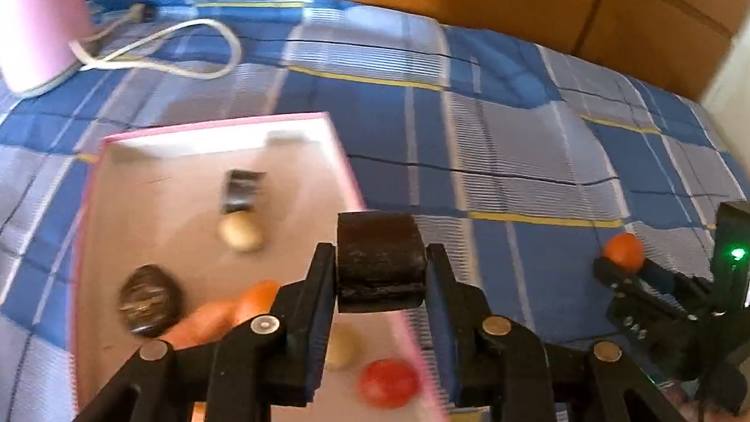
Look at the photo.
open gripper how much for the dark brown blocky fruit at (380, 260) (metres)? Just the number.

0.027

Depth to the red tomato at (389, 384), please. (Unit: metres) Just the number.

0.166

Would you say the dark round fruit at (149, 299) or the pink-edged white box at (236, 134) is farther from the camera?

pink-edged white box

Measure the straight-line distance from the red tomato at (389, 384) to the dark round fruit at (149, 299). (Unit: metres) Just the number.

0.139

